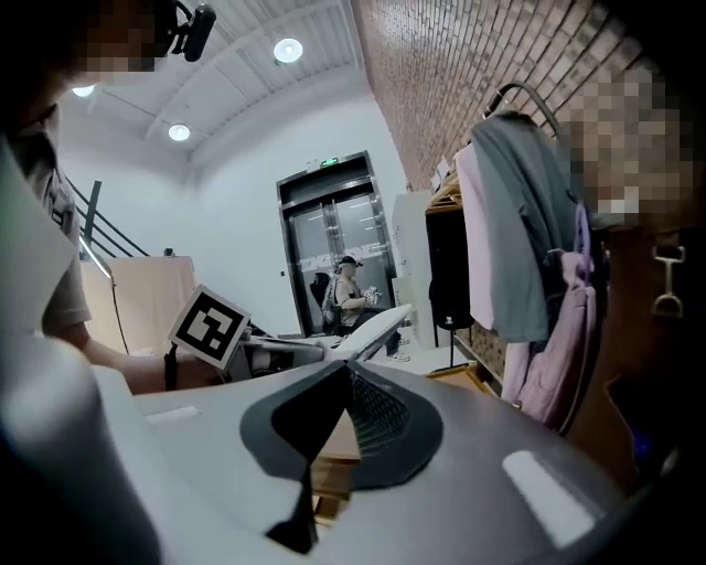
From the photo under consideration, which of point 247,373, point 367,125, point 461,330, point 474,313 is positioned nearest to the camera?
point 247,373

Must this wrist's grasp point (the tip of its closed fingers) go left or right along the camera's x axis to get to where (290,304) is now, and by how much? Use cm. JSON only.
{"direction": "left", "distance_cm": 110.9}

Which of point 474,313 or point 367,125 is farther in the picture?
point 367,125

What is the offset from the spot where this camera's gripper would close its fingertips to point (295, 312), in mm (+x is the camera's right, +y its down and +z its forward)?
(-1025, 591, 2988)

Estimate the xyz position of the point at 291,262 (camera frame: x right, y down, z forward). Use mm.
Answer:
(-1098, -338, 3112)

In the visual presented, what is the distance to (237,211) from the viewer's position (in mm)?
3108

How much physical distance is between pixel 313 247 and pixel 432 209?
8.525 ft

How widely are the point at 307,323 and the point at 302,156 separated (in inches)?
133.66

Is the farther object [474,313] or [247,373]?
[474,313]

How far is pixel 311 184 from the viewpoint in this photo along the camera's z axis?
300.1 centimetres

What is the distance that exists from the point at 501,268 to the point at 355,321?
5.496 ft

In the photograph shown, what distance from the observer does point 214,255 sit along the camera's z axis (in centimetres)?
324.3

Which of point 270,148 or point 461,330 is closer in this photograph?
point 461,330

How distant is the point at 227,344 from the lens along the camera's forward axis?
0.445 ft

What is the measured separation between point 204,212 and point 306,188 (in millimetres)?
2775

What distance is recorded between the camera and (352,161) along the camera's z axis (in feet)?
9.040

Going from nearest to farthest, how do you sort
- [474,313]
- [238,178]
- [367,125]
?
[474,313], [367,125], [238,178]

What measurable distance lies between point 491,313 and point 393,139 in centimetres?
351.3

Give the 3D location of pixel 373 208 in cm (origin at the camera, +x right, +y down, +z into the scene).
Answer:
(46.4, -134.0, 295.3)

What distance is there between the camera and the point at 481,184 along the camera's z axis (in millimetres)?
293

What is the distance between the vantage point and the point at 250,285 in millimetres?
3170

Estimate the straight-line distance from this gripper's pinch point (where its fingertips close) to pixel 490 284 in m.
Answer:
0.404

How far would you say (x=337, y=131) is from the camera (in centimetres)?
270.8

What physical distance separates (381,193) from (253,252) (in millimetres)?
2731

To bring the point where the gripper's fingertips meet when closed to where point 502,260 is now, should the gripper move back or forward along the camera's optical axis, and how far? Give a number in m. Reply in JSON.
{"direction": "forward", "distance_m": 0.169}

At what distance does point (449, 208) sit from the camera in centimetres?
87.7

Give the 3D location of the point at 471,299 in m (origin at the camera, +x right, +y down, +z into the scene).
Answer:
(0.378, 0.062, 0.442)
